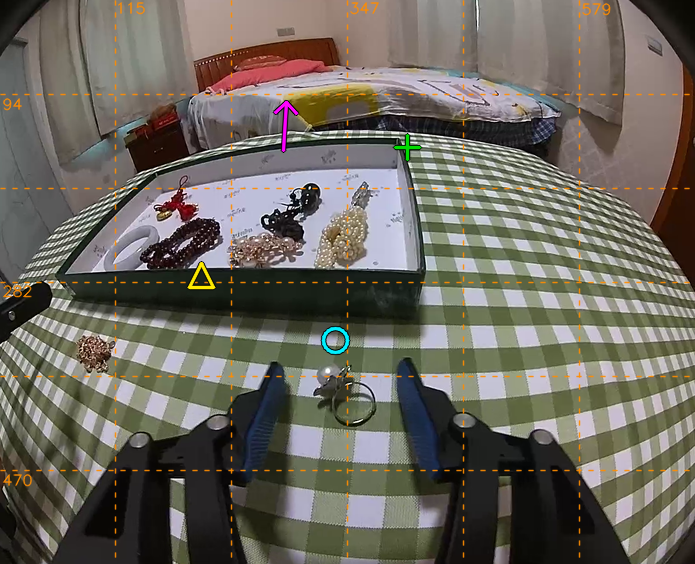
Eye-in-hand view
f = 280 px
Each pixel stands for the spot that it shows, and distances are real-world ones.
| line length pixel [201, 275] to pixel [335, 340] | 8.0 centimetres. |
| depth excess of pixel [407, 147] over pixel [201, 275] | 19.0 centimetres. |
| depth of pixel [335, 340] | 14.1 centimetres. |
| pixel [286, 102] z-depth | 46.5 centimetres. |
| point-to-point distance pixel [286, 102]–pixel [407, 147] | 30.4 centimetres. |
